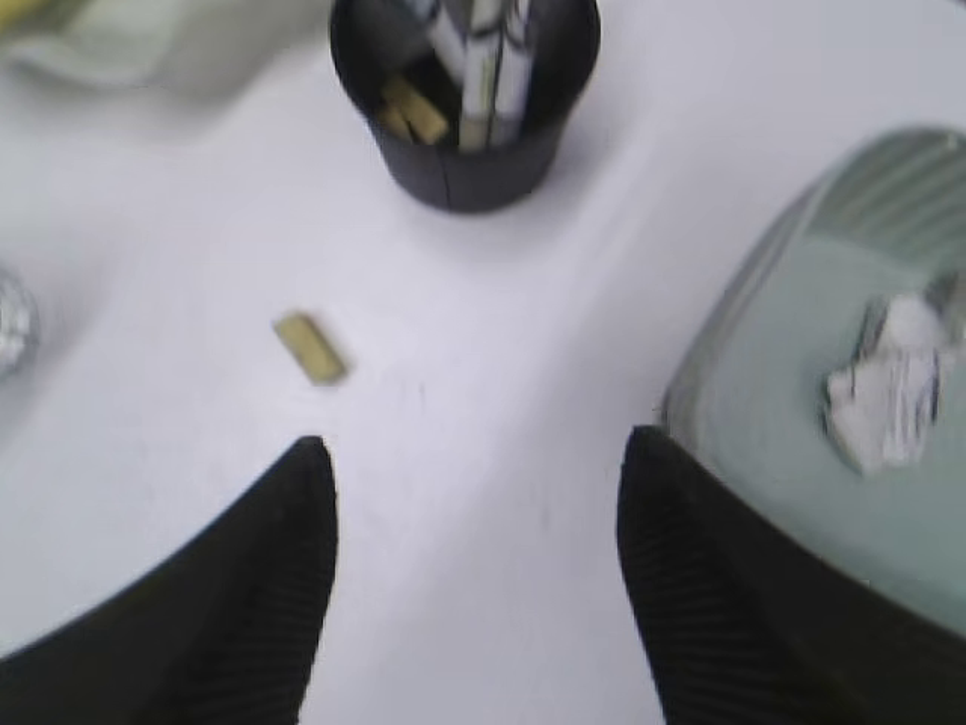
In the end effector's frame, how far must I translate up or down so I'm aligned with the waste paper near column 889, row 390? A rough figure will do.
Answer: down 0.07m
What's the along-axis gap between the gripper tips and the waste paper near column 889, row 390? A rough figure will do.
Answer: 0.16m
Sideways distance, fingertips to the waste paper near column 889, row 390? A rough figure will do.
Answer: right 0.17m
